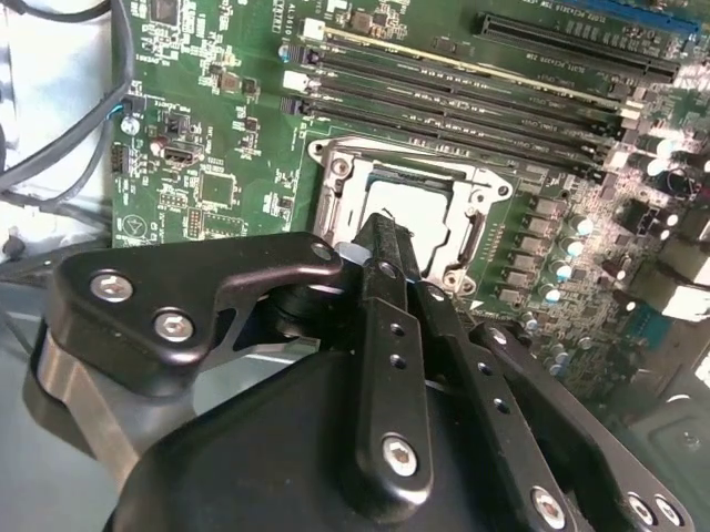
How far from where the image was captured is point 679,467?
20.0 centimetres

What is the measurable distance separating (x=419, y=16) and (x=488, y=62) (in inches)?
1.46

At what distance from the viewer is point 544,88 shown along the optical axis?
0.657ft

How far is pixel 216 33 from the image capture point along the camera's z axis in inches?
7.49

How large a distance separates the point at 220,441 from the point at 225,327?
3.7 centimetres

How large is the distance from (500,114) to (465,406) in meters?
0.16

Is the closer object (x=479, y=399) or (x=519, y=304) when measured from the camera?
(x=479, y=399)

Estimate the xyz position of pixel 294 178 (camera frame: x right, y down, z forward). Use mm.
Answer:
(-29, -42, 218)

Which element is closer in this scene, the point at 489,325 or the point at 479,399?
the point at 479,399

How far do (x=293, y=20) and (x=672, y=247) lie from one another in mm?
221

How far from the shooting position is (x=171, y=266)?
8.2 centimetres

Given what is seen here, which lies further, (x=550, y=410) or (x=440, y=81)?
(x=440, y=81)

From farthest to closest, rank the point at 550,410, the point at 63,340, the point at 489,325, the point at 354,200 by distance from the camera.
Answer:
the point at 354,200, the point at 489,325, the point at 550,410, the point at 63,340

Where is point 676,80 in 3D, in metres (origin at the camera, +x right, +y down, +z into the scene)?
(0.149, -0.085, 0.201)

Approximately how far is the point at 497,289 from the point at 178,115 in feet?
0.61

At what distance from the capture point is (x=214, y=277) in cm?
8.5

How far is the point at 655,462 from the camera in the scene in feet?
0.69

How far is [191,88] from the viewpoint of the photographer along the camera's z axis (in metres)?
0.20

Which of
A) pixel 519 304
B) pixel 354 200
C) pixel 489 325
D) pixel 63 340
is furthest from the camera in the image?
pixel 519 304

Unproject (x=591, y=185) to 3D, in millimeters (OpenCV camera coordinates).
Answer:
(122, -40, 222)

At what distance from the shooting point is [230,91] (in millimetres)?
200

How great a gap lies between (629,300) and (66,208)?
1.023 feet

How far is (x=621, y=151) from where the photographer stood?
196 millimetres
